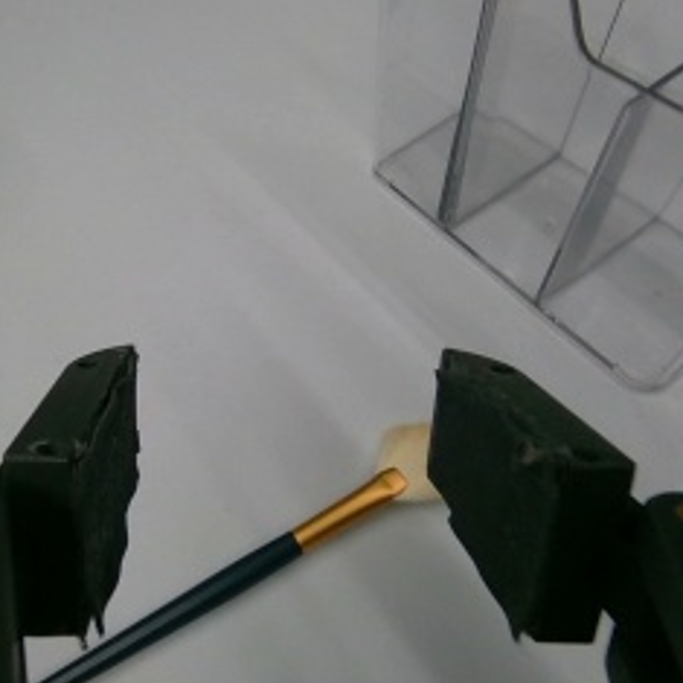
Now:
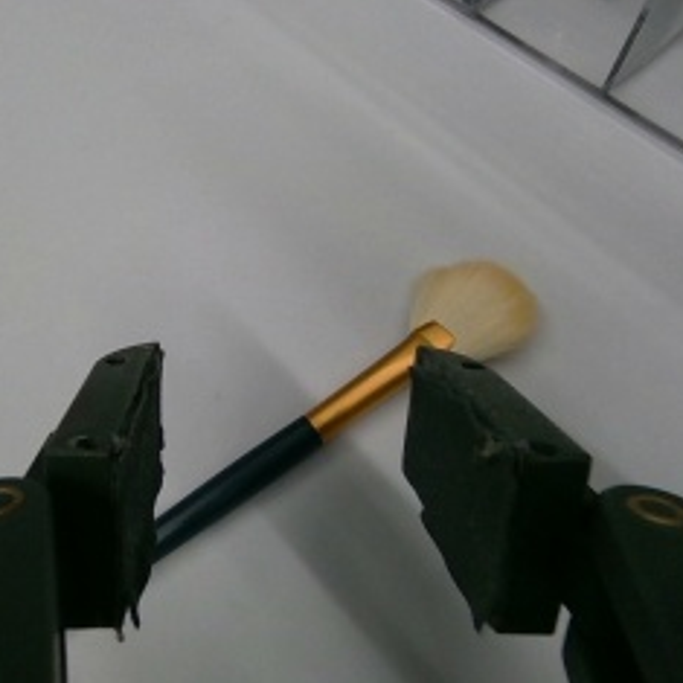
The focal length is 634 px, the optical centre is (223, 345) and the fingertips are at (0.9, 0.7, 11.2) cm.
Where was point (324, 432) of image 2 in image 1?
[305, 545]
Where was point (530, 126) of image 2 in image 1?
[480, 321]
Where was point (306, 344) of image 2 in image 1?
[289, 480]
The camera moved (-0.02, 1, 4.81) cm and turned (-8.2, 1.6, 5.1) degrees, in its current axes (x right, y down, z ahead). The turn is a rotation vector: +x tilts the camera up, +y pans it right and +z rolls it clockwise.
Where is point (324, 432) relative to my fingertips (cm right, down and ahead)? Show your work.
Same point in image 1: (305, 545)
Lens distortion: small
Without the rotation = (305, 545) rotated by (8.2, -1.6, -5.1) degrees = (298, 442)
Disparity in x = 298 - 324 = -26 px
Pixels from centre = 298 - 223 = 75 px
Depth = (focal length × move right - pixels from centre × move ahead) / disparity = (634 × (-0.02) - 75 × 4.81) / (-26) = (-12.68 - 360.75) / (-26) = -373.43 / (-26) = 14.4 cm
Right of the camera = (x - centre x) × depth / focal length = (324 - 223) × 14.4 / 634 = 2.3 cm
Down from the camera = (y - centre y) × depth / focal length = (432 - 345) × 14.4 / 634 = 2.0 cm
From the fingertips = (right, down, depth) - fingertips = (2.3, 2.0, 14.4) - (0.9, 0.7, 11.2) = (1.4, 1.3, 3.2) cm
Between the fingers? no
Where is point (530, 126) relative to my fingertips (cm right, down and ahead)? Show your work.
Same point in image 1: (480, 321)
Lens distortion: small
Without the rotation = (480, 321) rotated by (8.2, -1.6, -5.1) degrees = (457, 208)
Disparity in y = 208 - 126 = 82 px
Pixels from centre = 208 - 345 = -137 px
Depth = (focal length × move down - pixels from centre × move ahead) / disparity = (634 × 1 - (-137) × 4.81) / 82 = (634 - (-658.97)) / 82 = 1292.97 / 82 = 15.8 cm
Right of the camera = (x - centre x) × depth / focal length = (530 - 223) × 15.8 / 634 = 7.7 cm
Down from the camera = (y - centre y) × depth / focal length = (126 - 345) × 15.8 / 634 = -5.5 cm
From the fingertips = (right, down, depth) - fingertips = (7.7, -5.5, 15.8) - (0.9, 0.7, 11.2) = (6.8, -6.2, 4.6) cm
Between the fingers? no
